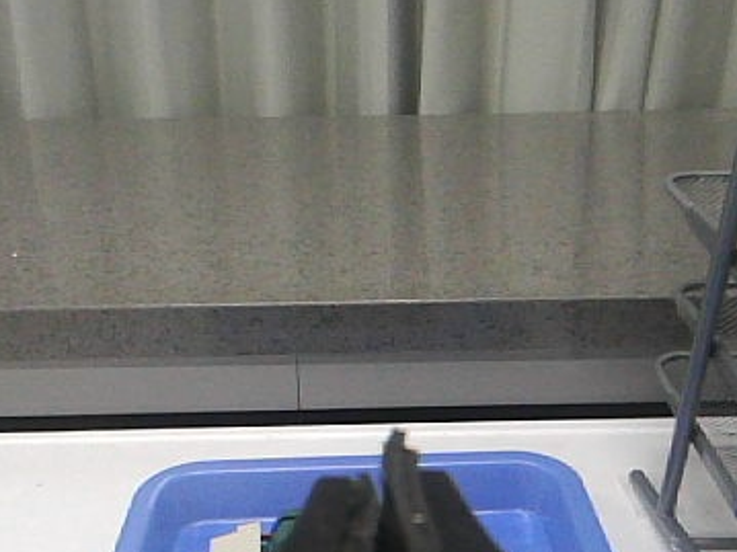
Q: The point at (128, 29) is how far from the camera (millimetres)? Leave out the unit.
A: 1247
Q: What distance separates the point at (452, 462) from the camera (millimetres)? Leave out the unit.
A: 618
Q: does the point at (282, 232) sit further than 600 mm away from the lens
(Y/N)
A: Y
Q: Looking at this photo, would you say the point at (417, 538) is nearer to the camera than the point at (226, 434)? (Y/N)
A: Y
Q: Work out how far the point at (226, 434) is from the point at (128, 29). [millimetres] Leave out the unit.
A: 700
